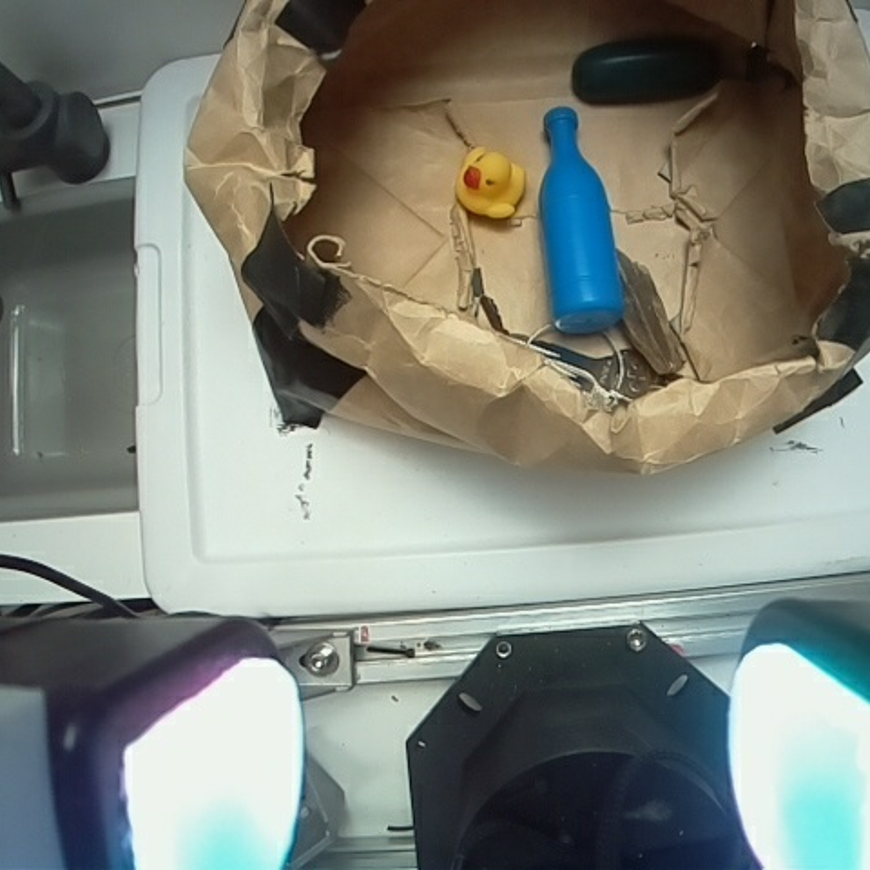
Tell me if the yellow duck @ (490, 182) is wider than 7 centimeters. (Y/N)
N
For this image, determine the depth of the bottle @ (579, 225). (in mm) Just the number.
291
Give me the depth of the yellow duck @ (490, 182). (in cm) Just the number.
30.4
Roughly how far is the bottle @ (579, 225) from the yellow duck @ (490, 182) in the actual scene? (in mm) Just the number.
53
